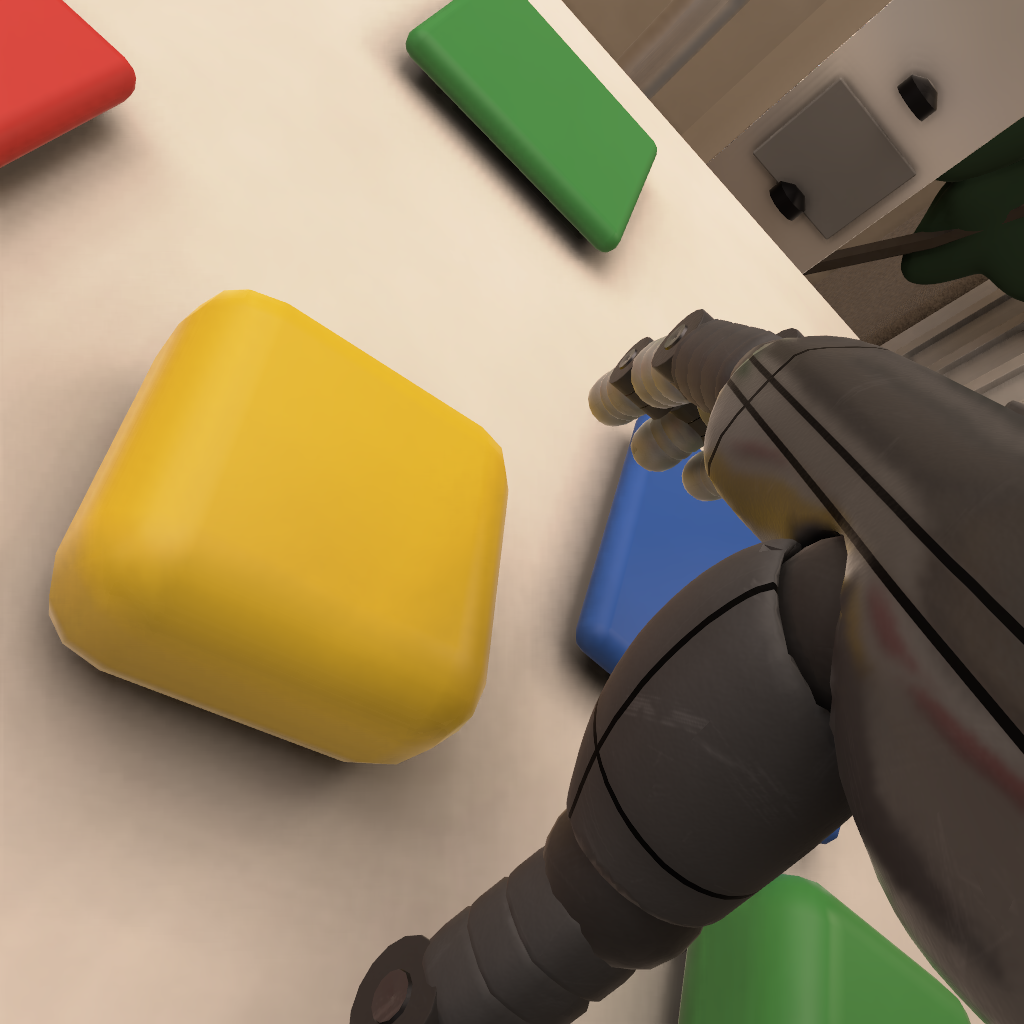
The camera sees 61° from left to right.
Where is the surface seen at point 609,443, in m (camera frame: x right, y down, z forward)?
(0.040, -0.028, 0.361)

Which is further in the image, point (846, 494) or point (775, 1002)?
point (775, 1002)

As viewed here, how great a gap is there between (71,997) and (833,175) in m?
0.901

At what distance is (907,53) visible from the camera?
782 mm

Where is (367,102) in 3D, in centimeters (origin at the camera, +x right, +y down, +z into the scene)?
(-5.9, -16.7, 35.7)

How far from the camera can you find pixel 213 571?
0.162 metres

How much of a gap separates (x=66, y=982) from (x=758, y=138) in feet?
2.945

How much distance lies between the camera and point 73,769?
0.579 feet

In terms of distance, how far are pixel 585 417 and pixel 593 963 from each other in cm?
28.1

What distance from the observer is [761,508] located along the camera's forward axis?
0.308 ft

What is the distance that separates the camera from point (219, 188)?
10.95 inches

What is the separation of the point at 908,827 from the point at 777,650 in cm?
1.7

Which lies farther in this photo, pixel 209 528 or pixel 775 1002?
pixel 775 1002

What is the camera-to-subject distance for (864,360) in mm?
98

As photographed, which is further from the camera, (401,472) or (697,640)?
(401,472)

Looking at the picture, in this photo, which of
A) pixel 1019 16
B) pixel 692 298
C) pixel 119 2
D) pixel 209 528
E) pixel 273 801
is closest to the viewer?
pixel 209 528

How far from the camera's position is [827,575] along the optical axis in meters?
0.075

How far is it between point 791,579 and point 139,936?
15.5 cm

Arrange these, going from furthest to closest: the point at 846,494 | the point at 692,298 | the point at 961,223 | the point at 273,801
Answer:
the point at 961,223
the point at 692,298
the point at 273,801
the point at 846,494

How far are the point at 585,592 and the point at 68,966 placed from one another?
19.0 centimetres

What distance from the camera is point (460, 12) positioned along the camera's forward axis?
402mm

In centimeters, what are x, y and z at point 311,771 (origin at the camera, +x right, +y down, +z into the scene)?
(-4.8, 6.2, 21.0)

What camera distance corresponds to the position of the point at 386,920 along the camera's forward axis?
0.675 feet
